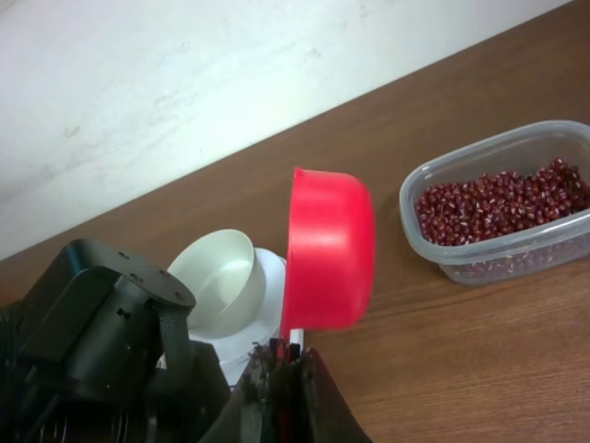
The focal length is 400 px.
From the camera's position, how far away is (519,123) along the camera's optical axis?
0.458m

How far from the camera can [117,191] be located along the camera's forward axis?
0.812m

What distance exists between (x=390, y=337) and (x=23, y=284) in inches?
30.64

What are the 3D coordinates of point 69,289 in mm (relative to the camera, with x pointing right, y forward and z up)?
(-99, 174, -30)

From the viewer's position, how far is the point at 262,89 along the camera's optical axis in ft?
2.156

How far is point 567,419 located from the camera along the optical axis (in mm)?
264

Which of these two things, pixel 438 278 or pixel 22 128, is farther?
pixel 22 128

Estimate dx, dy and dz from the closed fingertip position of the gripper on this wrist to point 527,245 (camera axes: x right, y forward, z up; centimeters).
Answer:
(16.7, 18.9, 1.8)

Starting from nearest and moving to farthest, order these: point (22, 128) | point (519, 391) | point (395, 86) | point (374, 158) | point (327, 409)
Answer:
point (327, 409)
point (519, 391)
point (374, 158)
point (395, 86)
point (22, 128)

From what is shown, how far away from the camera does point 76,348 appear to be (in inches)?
7.17

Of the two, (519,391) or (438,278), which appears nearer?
(519,391)

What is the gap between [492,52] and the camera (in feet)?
1.874

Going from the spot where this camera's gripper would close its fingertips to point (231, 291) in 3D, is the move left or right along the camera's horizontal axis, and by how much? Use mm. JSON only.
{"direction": "left", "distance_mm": 69}

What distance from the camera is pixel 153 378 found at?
20.7 cm

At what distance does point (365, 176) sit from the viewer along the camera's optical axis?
20.70 inches

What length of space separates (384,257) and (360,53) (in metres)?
0.354

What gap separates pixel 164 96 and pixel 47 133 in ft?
0.794

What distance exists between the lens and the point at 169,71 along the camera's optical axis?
0.638 m

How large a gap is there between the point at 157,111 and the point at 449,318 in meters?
0.574

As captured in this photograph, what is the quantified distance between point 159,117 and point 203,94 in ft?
0.311

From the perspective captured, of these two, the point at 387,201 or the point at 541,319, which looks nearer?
the point at 541,319

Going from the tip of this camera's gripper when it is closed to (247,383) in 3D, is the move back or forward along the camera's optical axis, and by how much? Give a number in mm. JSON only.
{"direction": "back", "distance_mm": 22}

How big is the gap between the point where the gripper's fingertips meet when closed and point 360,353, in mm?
289

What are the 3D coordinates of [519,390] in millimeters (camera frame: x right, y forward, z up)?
(162, 288, -122)

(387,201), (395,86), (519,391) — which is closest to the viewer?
(519,391)

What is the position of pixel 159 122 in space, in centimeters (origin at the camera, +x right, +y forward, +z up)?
(-24.0, 70.1, 17.5)

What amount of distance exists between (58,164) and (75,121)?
0.386 feet
